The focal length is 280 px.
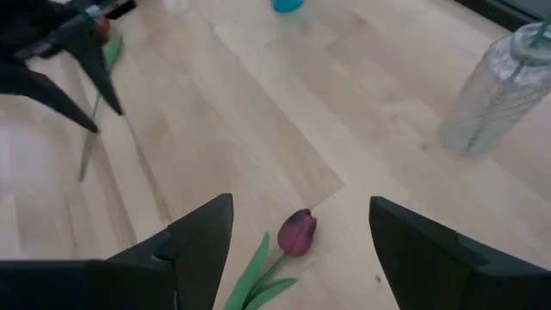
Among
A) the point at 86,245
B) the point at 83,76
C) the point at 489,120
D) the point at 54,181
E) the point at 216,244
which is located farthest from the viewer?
the point at 83,76

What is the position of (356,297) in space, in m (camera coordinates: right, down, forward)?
(0.076, 0.133, 0.262)

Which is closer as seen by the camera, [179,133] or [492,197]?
[492,197]

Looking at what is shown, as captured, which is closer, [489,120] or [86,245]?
[489,120]

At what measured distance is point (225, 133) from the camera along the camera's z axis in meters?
0.369

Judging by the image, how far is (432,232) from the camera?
7.4cm

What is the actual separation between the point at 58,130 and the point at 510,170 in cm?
60.2

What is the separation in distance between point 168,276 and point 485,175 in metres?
0.335

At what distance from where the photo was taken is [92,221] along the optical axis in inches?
13.70

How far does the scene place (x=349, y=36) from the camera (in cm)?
40.4

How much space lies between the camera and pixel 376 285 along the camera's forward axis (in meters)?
0.263

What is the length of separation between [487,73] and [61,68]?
0.631 m

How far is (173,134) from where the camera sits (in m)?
0.384

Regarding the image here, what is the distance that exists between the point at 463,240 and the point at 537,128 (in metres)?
0.333

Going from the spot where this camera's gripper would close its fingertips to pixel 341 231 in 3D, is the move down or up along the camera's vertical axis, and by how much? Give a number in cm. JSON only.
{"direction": "down", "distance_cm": 6.0}

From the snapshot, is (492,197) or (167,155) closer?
(492,197)

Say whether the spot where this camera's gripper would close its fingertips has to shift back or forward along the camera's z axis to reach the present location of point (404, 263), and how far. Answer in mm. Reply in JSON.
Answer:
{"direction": "back", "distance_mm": 28}

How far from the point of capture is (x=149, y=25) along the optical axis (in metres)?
0.505

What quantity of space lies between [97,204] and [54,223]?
0.061m

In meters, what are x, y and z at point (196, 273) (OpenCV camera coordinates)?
(-0.020, 0.029, 0.069)

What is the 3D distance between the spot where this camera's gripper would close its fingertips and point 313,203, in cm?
20.4

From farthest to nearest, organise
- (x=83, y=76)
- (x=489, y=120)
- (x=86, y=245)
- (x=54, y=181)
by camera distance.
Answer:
(x=83, y=76) → (x=54, y=181) → (x=86, y=245) → (x=489, y=120)

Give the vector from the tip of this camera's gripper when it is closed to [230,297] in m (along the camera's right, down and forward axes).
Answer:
(-0.056, 0.118, 0.159)

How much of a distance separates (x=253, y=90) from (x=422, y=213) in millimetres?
261

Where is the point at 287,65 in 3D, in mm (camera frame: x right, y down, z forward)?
(15, -131, 402)

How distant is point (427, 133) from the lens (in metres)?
0.319

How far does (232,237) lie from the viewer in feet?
1.010
